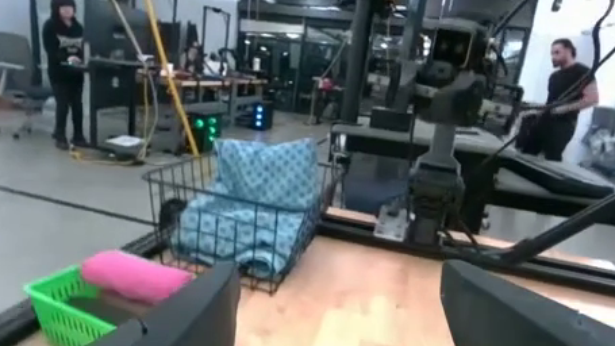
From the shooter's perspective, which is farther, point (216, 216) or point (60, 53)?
point (60, 53)

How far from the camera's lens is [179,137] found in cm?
473.9

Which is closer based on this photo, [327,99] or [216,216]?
[216,216]

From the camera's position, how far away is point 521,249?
2.295 feet

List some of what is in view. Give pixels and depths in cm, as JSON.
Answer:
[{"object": "blue-green patterned cloth", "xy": [250, 212], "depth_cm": 63.1}, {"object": "pink roll", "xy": [134, 275], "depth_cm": 42.6}]

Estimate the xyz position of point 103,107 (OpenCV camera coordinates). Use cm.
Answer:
(-204.0, -65.0, 437.3)

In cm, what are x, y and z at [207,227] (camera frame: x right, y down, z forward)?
(-13.8, 7.6, 59.6)

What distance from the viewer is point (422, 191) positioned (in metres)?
0.718

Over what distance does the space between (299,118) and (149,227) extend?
9.592 feet

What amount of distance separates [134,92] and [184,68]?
2.184ft

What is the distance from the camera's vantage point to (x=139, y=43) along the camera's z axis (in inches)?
175.42

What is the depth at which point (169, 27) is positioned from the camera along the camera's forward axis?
4859mm

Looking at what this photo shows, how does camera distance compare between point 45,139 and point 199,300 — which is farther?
point 45,139

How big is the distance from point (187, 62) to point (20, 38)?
1804 millimetres

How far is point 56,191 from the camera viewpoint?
3276 millimetres

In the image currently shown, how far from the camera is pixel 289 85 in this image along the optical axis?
5320mm

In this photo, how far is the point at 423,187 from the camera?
71.4 cm

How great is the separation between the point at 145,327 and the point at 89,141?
4909 millimetres
